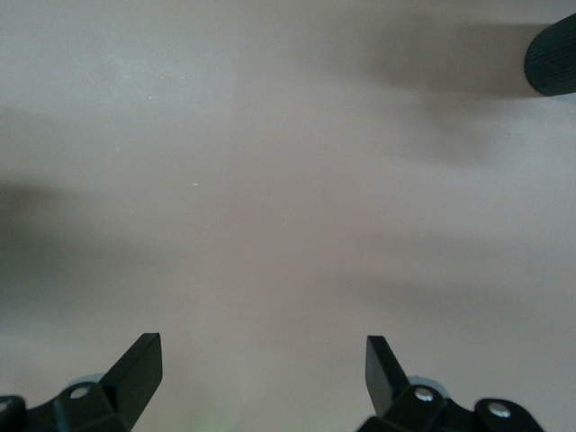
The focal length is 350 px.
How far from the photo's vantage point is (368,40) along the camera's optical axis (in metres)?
0.489

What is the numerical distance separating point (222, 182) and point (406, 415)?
0.481m

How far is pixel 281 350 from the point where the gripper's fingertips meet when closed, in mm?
468

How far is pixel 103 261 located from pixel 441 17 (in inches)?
25.09

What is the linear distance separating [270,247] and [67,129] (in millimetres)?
366

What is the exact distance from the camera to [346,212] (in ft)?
1.784

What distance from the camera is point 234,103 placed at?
20.33 inches

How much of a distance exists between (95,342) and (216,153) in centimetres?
40.4

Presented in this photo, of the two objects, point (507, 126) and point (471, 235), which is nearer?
point (507, 126)

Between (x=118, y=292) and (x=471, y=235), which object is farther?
(x=118, y=292)

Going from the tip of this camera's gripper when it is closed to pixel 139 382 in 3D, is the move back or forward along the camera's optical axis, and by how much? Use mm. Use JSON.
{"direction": "back", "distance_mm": 35}

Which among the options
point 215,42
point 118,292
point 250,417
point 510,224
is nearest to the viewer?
point 215,42

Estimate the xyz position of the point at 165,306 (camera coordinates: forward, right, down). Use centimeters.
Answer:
(59.3, -21.4, 15.2)

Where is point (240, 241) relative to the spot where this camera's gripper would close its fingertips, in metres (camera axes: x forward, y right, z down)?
(0.398, -0.069, -0.021)

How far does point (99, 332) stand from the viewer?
2.001 ft

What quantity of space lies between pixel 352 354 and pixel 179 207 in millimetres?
380

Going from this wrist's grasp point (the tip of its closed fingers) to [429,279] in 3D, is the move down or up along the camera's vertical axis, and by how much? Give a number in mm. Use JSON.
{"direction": "down", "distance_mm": 40}

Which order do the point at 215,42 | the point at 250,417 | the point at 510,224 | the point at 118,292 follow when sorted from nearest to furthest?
the point at 215,42
the point at 510,224
the point at 118,292
the point at 250,417

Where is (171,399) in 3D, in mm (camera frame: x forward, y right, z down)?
(632, -217, 333)

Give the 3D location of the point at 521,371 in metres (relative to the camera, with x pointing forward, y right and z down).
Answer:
(0.583, 0.392, 0.261)

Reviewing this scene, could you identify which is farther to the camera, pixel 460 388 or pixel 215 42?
pixel 460 388

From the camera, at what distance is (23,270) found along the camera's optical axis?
59.1cm

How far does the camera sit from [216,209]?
55.3 cm

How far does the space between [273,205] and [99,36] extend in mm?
355

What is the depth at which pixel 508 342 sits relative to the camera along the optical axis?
1.884 feet

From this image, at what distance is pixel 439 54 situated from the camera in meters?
0.488

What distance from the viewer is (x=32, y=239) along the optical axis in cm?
57.8
